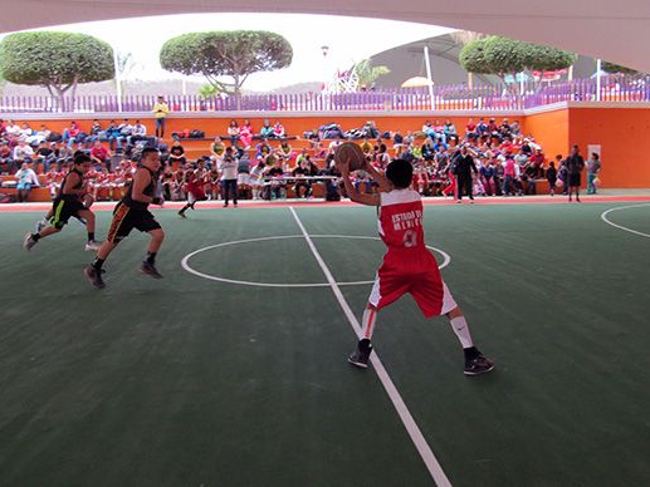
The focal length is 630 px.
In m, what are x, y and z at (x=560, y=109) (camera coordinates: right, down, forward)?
(10.07, -5.73, 26.67)

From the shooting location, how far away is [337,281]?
7612 mm

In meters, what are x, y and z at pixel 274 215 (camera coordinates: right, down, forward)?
(-1.35, -0.76, 16.92)

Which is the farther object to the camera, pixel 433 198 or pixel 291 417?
pixel 433 198

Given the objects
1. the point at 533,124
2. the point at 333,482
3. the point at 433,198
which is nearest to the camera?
the point at 333,482

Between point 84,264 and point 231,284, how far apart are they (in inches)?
117

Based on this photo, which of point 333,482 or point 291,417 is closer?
point 333,482

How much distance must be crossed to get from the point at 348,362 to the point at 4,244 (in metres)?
9.24

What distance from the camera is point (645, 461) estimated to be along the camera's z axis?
121 inches

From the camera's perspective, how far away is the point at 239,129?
89.5ft

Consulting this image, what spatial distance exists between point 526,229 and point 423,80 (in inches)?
1364

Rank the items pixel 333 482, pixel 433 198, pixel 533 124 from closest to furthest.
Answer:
pixel 333 482 < pixel 433 198 < pixel 533 124

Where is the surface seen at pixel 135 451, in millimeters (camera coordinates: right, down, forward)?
(-988, 1083, 3291)

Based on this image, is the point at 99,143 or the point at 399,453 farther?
the point at 99,143

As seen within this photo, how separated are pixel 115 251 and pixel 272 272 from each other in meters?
3.51

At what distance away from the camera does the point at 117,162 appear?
24.7m

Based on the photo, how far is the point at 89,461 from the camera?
319cm

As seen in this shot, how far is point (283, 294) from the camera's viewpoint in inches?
275

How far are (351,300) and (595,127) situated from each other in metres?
23.2

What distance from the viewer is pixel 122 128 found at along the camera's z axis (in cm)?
2637

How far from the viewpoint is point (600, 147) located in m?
26.4

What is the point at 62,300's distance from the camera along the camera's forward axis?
6863 millimetres

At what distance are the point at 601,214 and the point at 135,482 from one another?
49.1 ft
